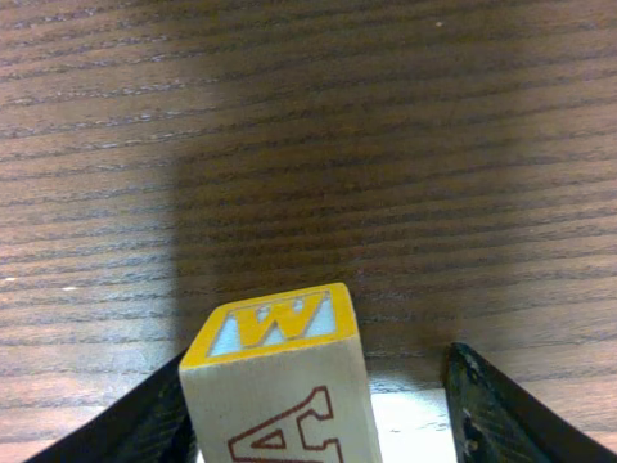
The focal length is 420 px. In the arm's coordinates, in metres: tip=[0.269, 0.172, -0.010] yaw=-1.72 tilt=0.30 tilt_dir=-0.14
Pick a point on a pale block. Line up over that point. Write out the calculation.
Pale block: at (273, 367)
Spot straight below the gripper: (317, 382)
Error right in the image: about -0.006 m
Error up in the image: about 0.016 m
Image right, in the arm's axes = (cos(yaw), sin(yaw)) = (cos(-1.72), sin(-1.72)) = (-0.149, -0.989)
Image up, in the arm's axes = (-sin(yaw), cos(yaw)) = (0.989, -0.149)
Move = error right * image right + error up * image up = -0.006 * (-0.149, -0.989) + 0.016 * (0.989, -0.149) = (0.017, 0.004) m
Target = tip + move = (0.269, 0.172) + (0.017, 0.004) = (0.286, 0.176) m
Length of the move = sqrt(0.017^2 + 0.004^2) = 0.017 m
Lined up before moving (within 0.02 m)? 0.017 < 0.02, so yes
